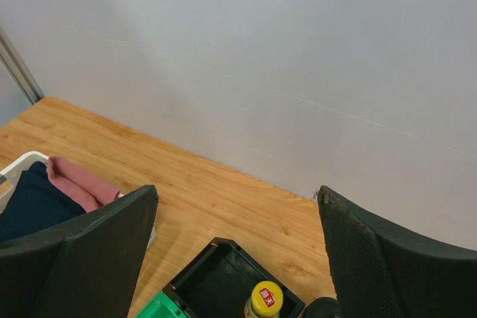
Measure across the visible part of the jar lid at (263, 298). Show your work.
Real span: about 3.2 cm
Edge pixels: (251, 298), (282, 298)
Apparent span = 282 - 251 = 31 px
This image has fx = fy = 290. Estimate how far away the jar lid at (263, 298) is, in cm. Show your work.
Distance = focal length * real span / apparent span = 290 * 3.2 / 31 = 29.9 cm
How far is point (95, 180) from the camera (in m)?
0.499
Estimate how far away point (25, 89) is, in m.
0.748
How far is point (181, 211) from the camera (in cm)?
57.2
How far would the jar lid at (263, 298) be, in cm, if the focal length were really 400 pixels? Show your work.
Distance = focal length * real span / apparent span = 400 * 3.2 / 31 = 41.3 cm
